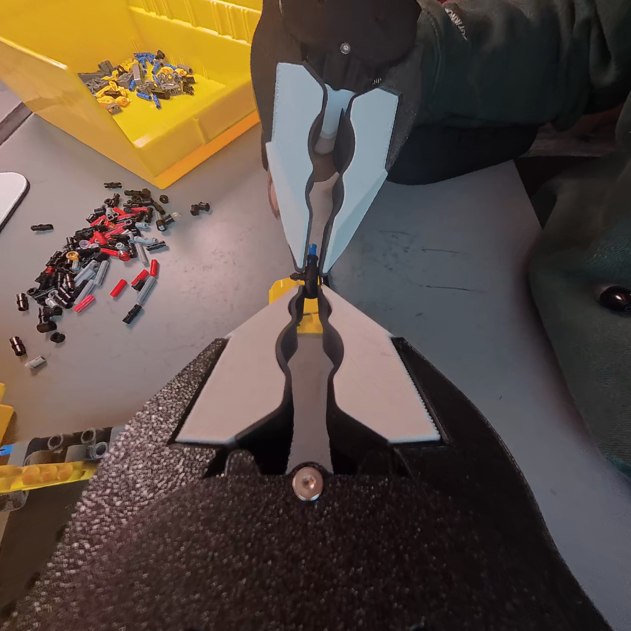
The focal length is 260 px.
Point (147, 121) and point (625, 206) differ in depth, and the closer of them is point (625, 206).
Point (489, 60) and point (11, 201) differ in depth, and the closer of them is point (489, 60).
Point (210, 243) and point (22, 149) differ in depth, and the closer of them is point (210, 243).
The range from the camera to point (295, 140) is 13 cm.
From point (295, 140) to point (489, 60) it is 22 cm.
